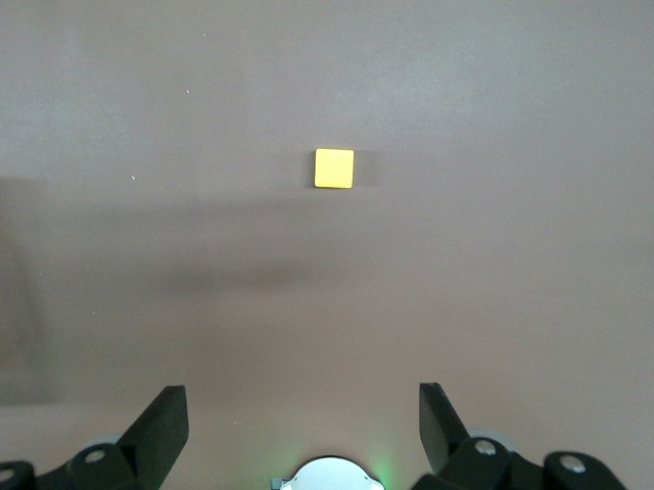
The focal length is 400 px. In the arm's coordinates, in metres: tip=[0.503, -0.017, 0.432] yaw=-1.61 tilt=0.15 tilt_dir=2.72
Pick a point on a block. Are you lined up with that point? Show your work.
Block: at (334, 168)
Going straight down, the gripper lands at: (335, 213)
Offset right in the image ≈ 0.001 m
Offset up in the image ≈ 0.067 m
Image right, in the arm's axes = (cos(yaw), sin(yaw)) = (cos(-1.61), sin(-1.61)) = (-0.039, -0.999)
Image up, in the arm's axes = (-sin(yaw), cos(yaw)) = (0.999, -0.039)
Move = offset right × image right + offset up × image up = 0.001 × (-0.039, -0.999) + 0.067 × (0.999, -0.039) = (0.067, -0.004) m
New position = tip + move = (0.503, -0.017) + (0.067, -0.004) = (0.570, -0.021) m
Distance to move = √(0.067² + (-0.004)²) = 0.067 m
Lined up (within 0.02 m)? 0.067 ≥ 0.02, so no
